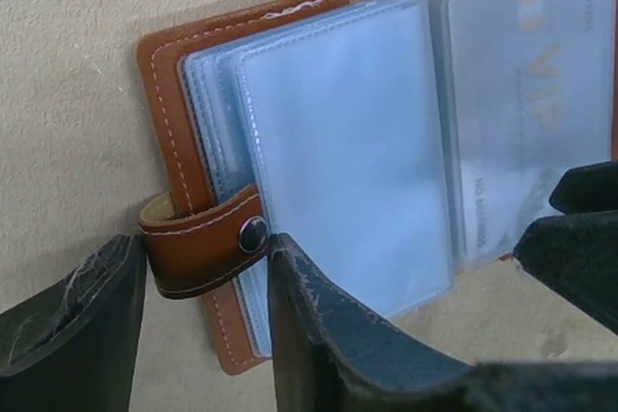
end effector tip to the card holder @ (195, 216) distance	10 mm
